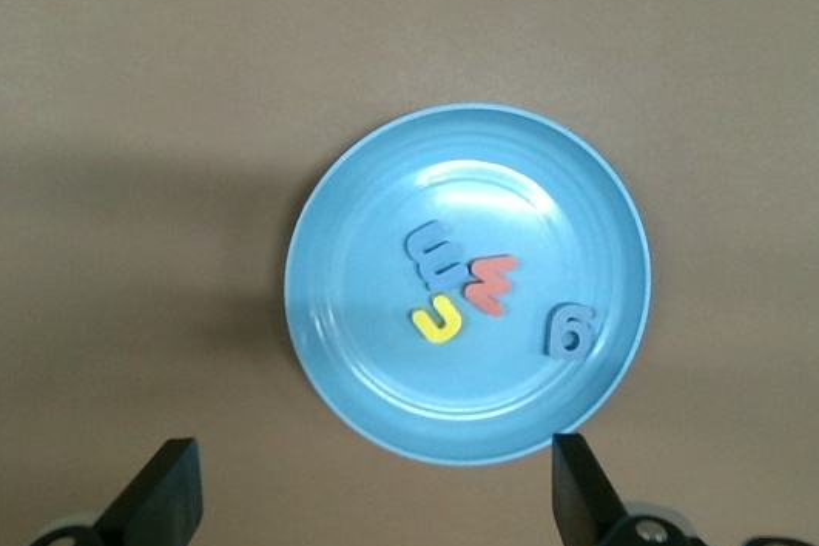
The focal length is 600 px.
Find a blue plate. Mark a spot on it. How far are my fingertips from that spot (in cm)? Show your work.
Where the fingertips would meet: at (377, 443), depth: about 16.4 cm
Blue plate: at (367, 361), depth: about 33.4 cm
Forward = object depth - fingertip depth = 33.4 - 16.4 = 17.0 cm
Right of the fingertips: about -1.6 cm
Down from the fingertips: about 1.6 cm
Distance = sqrt(forward^2 + right^2 + down^2) = sqrt(17.0^2 + (-1.6)^2 + 1.6^2) = 17.1 cm
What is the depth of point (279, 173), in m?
0.326
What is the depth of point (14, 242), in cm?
32.0
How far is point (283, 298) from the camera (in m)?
0.335
